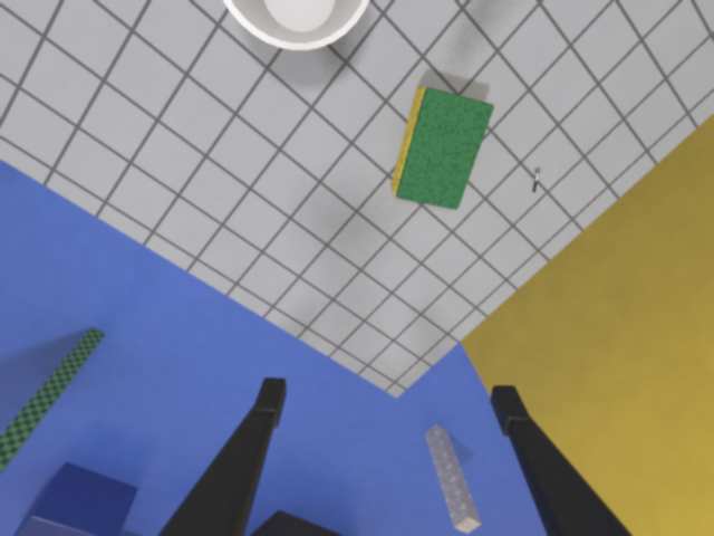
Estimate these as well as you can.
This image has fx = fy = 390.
Prompt: If the gripper moves 20 cm in the direction it points, is it still short of the bolt seen at [536, 180], or not? Answer yes or no.
Response: yes

Prompt: From the wrist camera view, is the bolt seen at [536, 180] on the gripper's left side? Answer yes or no.
Response: no

Prompt: Of the sponge seen at [440, 147] and pixel [515, 139], which is nearer to your fingertips?
Response: the sponge seen at [440, 147]

Prompt: State the lateral offset of pixel [324, 66] with respect to the gripper tips. Report lengths in cm.
Response: left: 4.3 cm

